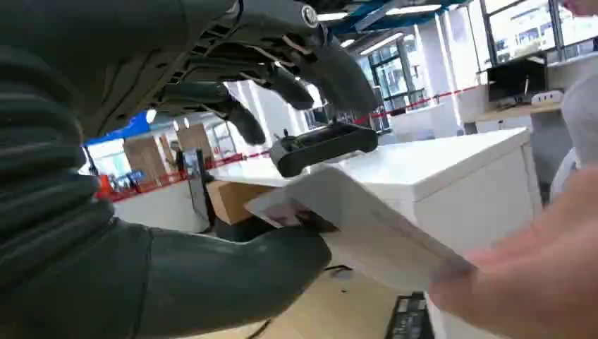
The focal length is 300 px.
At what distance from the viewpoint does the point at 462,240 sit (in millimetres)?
313

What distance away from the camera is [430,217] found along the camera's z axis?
284mm

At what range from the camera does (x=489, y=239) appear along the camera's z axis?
1.102 feet

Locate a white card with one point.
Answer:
(352, 222)
